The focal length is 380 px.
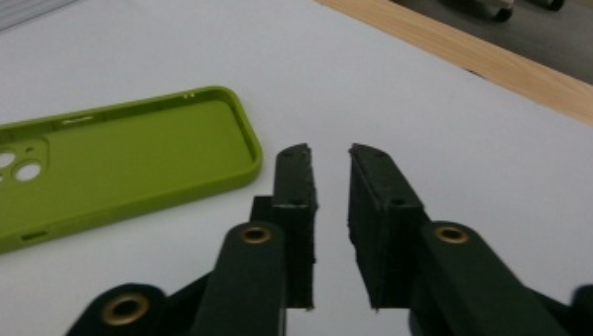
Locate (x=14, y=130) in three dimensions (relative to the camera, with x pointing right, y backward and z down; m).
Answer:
(-0.162, -0.213, -0.022)

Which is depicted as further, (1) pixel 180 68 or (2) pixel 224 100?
(1) pixel 180 68

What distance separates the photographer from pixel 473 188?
0.23 metres

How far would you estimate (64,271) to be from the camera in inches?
6.97

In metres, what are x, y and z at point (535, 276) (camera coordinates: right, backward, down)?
(0.125, -0.197, 0.057)

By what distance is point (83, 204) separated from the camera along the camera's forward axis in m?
0.20

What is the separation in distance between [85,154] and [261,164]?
10.2cm

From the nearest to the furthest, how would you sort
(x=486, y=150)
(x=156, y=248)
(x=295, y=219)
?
(x=295, y=219)
(x=156, y=248)
(x=486, y=150)

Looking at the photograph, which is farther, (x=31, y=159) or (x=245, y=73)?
(x=245, y=73)

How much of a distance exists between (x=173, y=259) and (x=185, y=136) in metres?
0.08

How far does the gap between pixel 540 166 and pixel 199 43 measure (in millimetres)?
261

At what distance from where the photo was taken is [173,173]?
213 mm

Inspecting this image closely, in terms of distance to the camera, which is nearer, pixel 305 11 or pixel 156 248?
pixel 156 248

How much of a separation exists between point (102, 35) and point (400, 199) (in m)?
0.29

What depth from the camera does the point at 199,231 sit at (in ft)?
0.64

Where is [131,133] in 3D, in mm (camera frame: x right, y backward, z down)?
(-100, -226, -21)

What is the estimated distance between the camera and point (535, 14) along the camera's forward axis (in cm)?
164.4

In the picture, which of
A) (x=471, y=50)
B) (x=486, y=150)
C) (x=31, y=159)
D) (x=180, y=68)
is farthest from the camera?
(x=471, y=50)

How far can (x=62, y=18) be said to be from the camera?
296 millimetres

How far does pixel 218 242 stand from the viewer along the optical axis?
193 mm

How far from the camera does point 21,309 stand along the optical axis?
0.543 feet

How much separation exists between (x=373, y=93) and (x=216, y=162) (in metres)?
0.13

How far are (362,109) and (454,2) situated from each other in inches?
67.01
